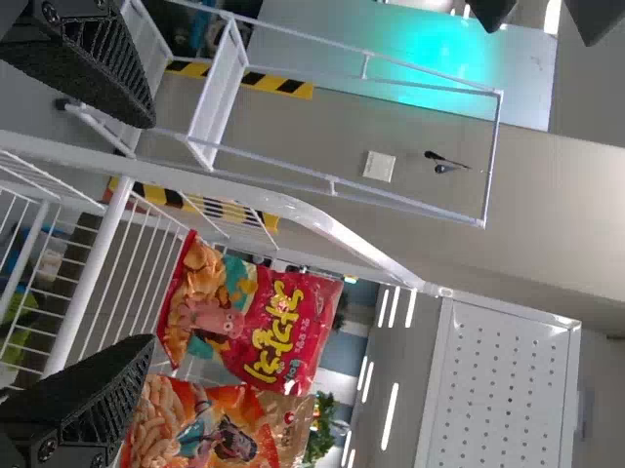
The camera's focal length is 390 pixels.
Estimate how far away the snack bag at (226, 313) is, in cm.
48.8
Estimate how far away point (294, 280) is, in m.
0.498
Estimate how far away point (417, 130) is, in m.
1.693
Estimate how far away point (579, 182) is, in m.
1.578
